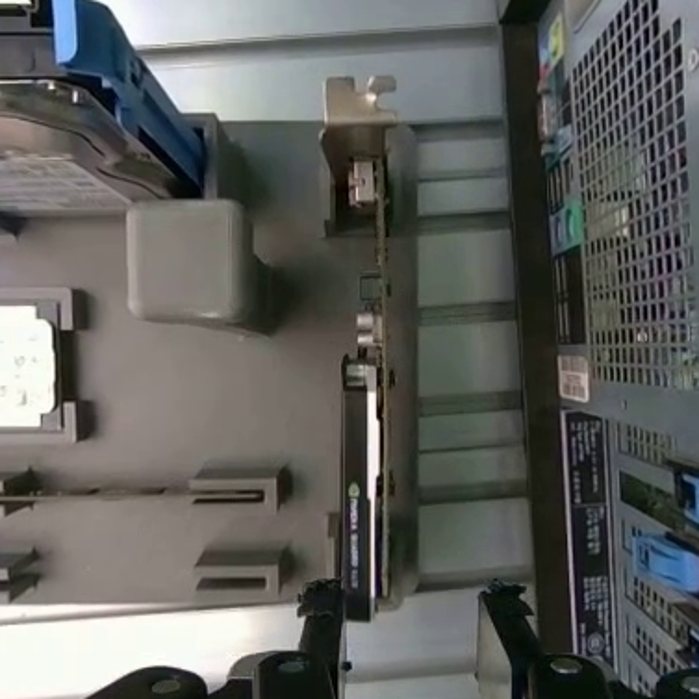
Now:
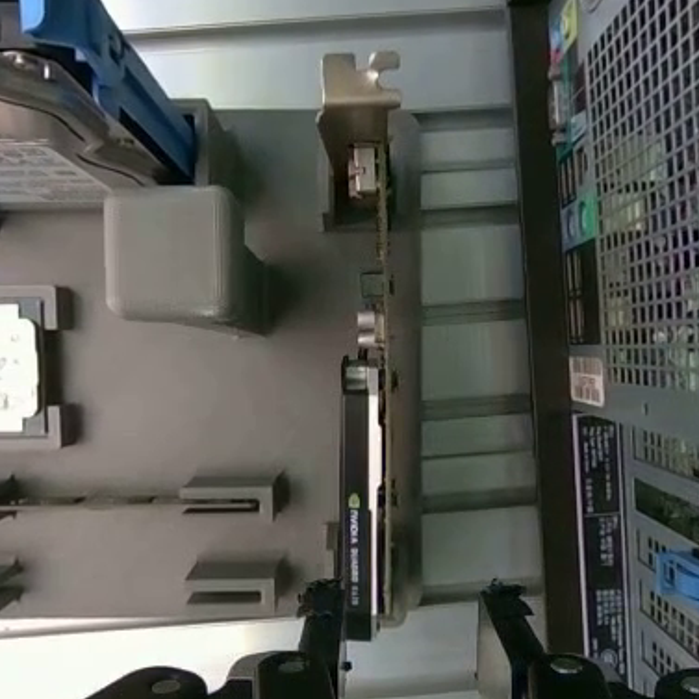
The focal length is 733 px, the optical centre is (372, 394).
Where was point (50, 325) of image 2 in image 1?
[66, 325]
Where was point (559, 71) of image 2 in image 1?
[547, 85]
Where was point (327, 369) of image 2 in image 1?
[328, 367]
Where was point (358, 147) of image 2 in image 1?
[358, 160]
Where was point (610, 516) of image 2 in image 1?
[597, 507]
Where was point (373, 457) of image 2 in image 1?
[372, 449]
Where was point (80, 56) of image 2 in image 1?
[106, 83]
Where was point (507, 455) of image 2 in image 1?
[500, 449]
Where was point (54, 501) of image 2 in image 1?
[70, 492]
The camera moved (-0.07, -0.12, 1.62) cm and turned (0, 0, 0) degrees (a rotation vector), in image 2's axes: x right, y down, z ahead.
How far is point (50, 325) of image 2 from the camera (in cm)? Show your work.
Match in image 1: (66, 325)
Lens distortion: small
With the camera's turn undone = (66, 325) rotated by (0, 0, 0) degrees = (66, 325)
Shift in x = 66 - 50 = 16 px
Pixels from centre = 66 - 372 = -306 px
Depth = (focal length × move right - pixels from centre × move ahead) / shift = (733 × (-0.07) - (-306) × 1.62) / 16 = (-51.31 - (-495.72)) / 16 = 444.41 / 16 = 27.8 cm
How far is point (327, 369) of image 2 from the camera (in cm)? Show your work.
Match in image 1: (328, 367)
Lens distortion: small
With the camera's turn undone = (328, 367) rotated by (0, 0, 0) degrees = (328, 367)
Shift in y = 367 - 369 = -2 px, too small to triangulate
Depth ≈ 30.0 cm
